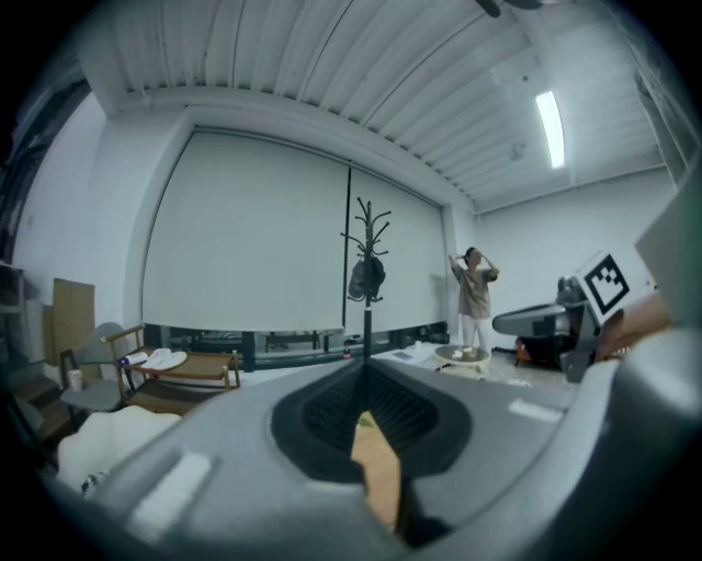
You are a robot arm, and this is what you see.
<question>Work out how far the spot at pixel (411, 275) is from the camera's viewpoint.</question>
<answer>2.06 m</answer>
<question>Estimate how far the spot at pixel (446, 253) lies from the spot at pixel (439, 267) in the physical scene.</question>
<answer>0.31 m</answer>
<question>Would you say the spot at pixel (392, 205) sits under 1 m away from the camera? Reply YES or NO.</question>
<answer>NO</answer>
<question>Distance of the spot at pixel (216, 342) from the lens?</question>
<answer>1.23 m</answer>
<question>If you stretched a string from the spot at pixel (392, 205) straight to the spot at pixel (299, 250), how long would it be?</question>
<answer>1.30 m</answer>
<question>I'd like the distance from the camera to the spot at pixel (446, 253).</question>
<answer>2.49 m</answer>
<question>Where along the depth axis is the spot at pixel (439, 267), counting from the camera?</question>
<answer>2.40 m</answer>
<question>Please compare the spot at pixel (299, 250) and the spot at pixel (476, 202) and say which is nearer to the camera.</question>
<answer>The spot at pixel (299, 250)</answer>
